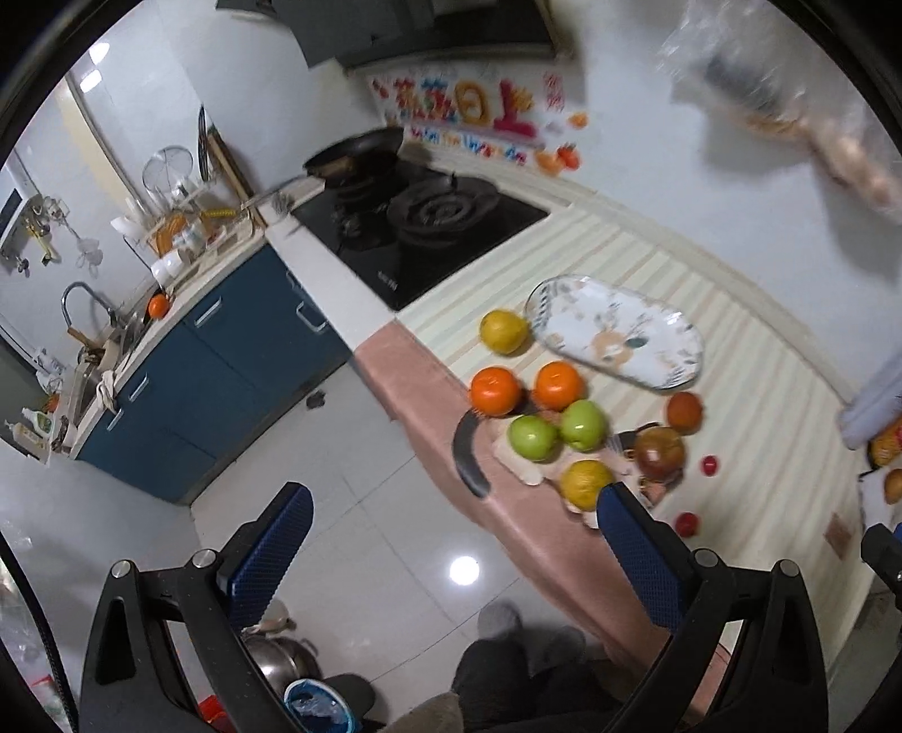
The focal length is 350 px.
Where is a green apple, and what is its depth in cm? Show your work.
Pixel: (584, 423)
Edges: (566, 443), (600, 409)
Apparent size = sqrt((600 - 566)**2 + (443 - 409)**2) = 48 px
Physical size ~ 5.5 cm
Distance = focal length * physical size / apparent size = 350 * 5.5 / 48 = 40.1 cm
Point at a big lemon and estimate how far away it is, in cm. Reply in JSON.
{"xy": [580, 484], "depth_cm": 33.6}
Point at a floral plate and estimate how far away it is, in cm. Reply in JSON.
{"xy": [627, 334], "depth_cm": 46.4}
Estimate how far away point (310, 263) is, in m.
0.730
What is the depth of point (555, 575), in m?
0.333
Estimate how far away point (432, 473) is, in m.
0.602
